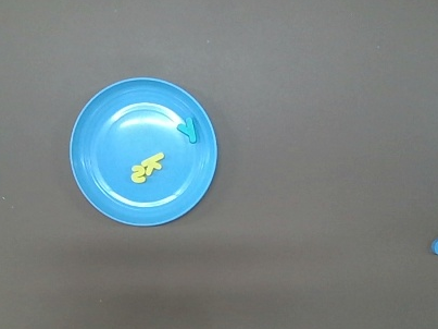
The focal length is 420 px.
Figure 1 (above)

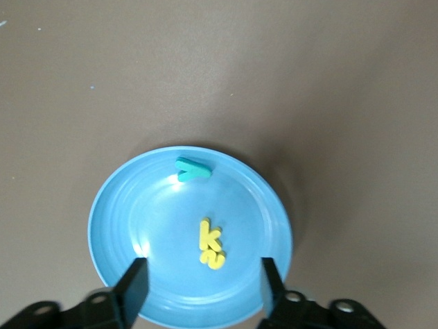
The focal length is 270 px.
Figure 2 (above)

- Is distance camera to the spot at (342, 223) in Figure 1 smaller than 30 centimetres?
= No.
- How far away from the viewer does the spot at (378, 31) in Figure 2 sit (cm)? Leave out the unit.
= 22.4
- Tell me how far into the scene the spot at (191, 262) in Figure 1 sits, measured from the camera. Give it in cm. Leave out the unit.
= 59.5
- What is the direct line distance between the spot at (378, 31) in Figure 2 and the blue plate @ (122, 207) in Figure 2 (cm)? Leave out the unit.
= 28.2
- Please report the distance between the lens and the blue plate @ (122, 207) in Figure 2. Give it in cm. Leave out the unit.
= 27.0
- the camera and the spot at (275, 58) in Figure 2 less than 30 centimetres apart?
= Yes.
